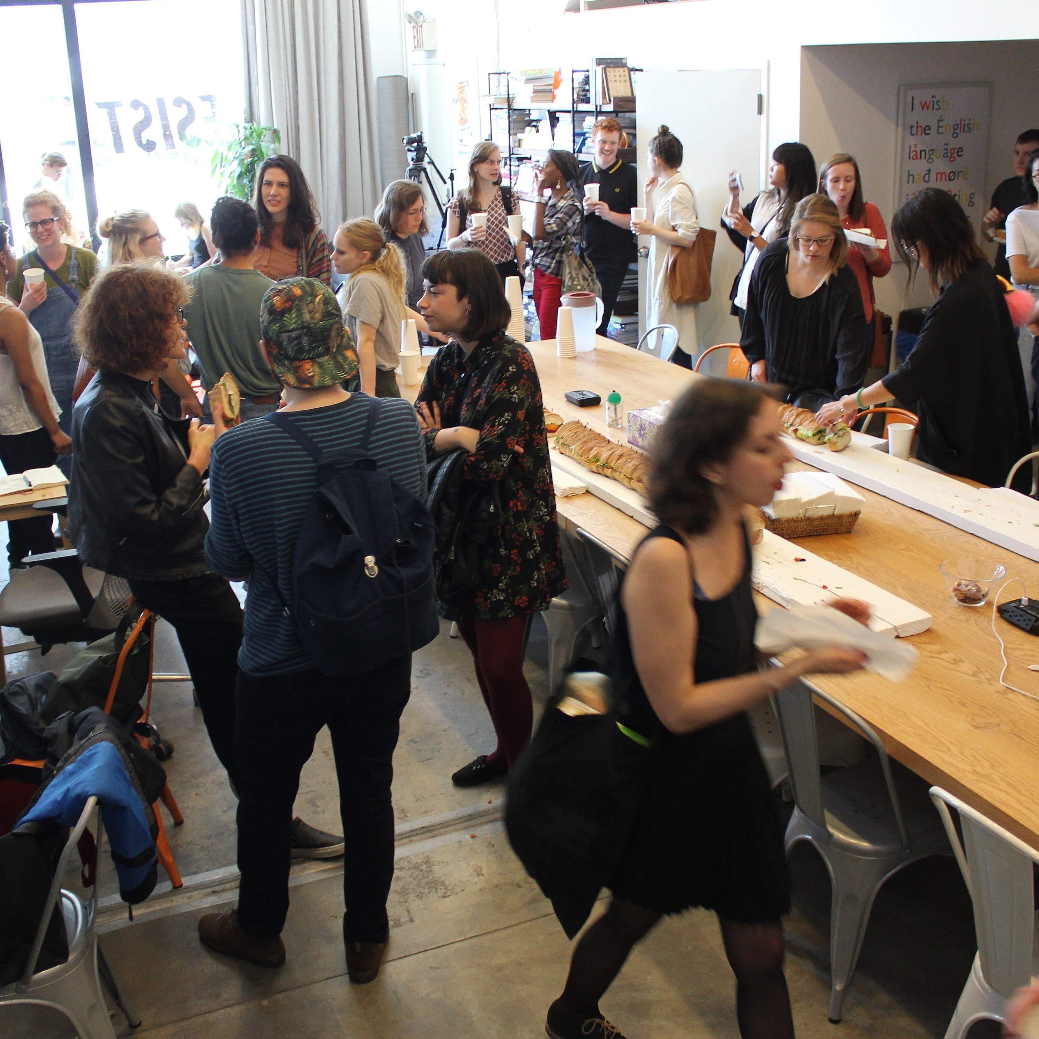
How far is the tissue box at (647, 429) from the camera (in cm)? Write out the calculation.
Edges: (647, 407), (646, 451)
Actual size ≈ 14.7 cm
Size in the image = √((647 - 646)² + (451 - 407)²) = 44 px
Focal length ≈ 1040 px
Distance = focal length × actual size / size in the image = 1040 × 14.7 / 44 = 347.5 cm
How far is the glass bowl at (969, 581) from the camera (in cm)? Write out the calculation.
Edges: (940, 569), (1006, 569)
Actual size ≈ 15.3 cm
Size in the image = 1006 - 940 = 66 px
Distance = focal length × actual size / size in the image = 1040 × 15.3 / 66 = 241.1 cm
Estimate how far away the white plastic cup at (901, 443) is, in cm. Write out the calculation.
Edges: (903, 422), (903, 459)
Actual size ≈ 12.0 cm
Size in the image = 459 - 422 = 37 px
Distance = focal length × actual size / size in the image = 1040 × 12.0 / 37 = 337.3 cm
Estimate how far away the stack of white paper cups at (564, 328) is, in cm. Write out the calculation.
Edges: (564, 306), (566, 358)
Actual size ≈ 24.3 cm
Size in the image = √((566 - 564)² + (358 - 306)²) = 52 px
Distance = focal length × actual size / size in the image = 1040 × 24.3 / 52 = 486.0 cm
